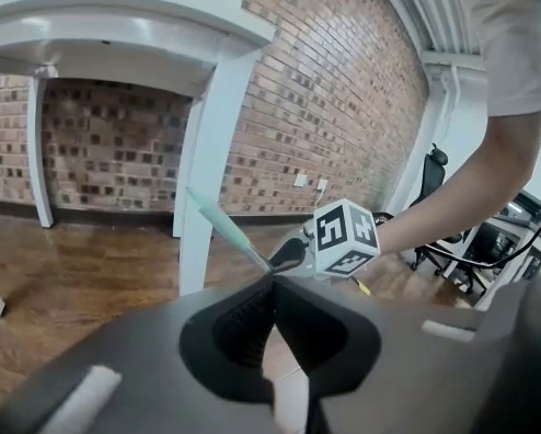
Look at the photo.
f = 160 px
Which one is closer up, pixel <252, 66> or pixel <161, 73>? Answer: Pixel <252, 66> sits closer.
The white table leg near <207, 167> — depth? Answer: Around 23.8cm.
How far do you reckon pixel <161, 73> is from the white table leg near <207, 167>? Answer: Around 36.8cm.
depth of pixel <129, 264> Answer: It's about 57.9cm away.
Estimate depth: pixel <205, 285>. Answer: Roughly 65.8cm from the viewpoint.
